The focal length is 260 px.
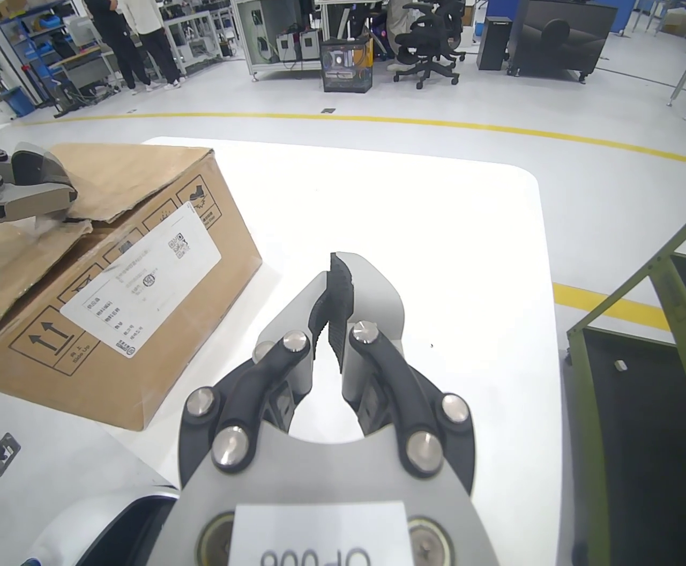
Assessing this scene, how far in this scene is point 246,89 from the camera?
2999mm

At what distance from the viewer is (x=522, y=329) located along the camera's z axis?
0.866ft

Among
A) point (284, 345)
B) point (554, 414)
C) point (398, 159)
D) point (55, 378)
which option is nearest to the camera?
point (284, 345)

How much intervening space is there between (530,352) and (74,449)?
129.6cm

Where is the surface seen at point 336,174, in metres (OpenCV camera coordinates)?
(0.003, -0.192, 0.492)

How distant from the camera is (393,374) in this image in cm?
7.3

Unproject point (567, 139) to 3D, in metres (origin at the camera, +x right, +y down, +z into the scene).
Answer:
(1.625, -0.943, 1.646)

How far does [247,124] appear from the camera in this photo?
2.318m

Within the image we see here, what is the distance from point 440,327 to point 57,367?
0.319 meters

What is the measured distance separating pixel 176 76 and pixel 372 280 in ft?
16.632

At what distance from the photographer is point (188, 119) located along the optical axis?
2598 millimetres

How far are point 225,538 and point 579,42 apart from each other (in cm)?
382.1

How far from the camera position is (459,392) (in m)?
0.234

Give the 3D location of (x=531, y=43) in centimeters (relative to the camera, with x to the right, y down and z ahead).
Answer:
(193.2, -225.5, 224.1)

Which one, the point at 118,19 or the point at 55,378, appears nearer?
the point at 55,378

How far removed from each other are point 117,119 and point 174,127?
125.2 centimetres

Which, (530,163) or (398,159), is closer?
(398,159)

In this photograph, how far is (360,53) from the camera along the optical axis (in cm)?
232.1

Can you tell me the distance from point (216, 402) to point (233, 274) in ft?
0.834

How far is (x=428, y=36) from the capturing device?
220.5 cm

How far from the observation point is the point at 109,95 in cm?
388.8

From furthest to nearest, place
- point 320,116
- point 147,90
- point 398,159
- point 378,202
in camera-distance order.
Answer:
point 147,90 > point 320,116 > point 398,159 > point 378,202

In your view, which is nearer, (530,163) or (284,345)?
(284,345)
